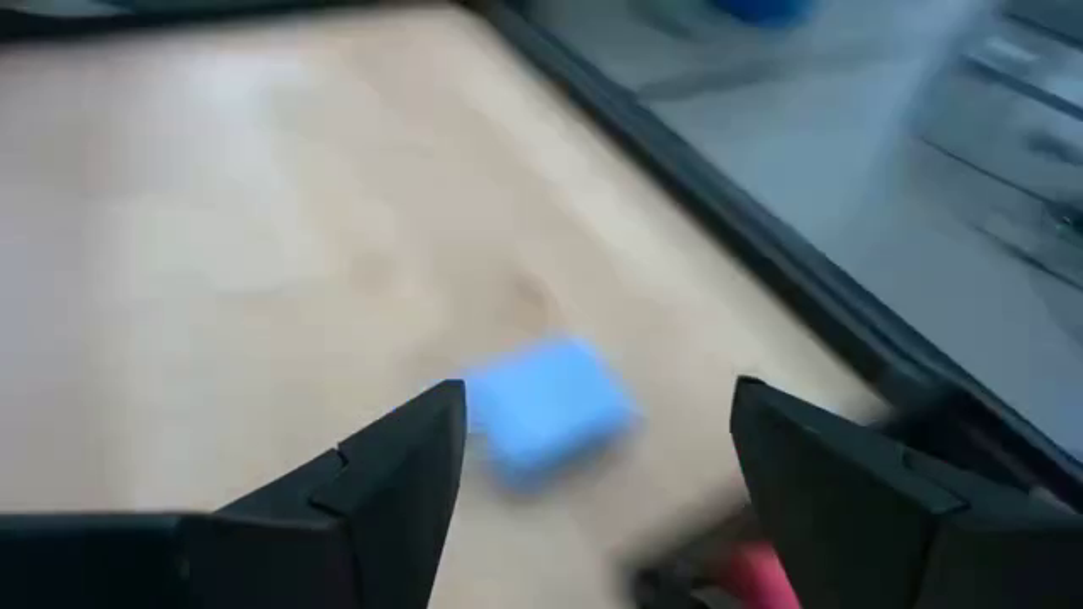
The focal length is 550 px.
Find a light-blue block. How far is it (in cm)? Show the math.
Pixel: (545, 406)
Edges: (513, 353), (576, 462)
Size in pixels = sqrt((576 - 513)^2 + (462 - 353)^2) = 126 px
Actual size ≈ 5.0 cm
Distance = focal length * actual size / size in pixels = 550 * 5.0 / 126 = 21.8 cm
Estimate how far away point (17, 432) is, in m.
0.201
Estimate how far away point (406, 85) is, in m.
0.388
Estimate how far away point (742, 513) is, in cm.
18.2
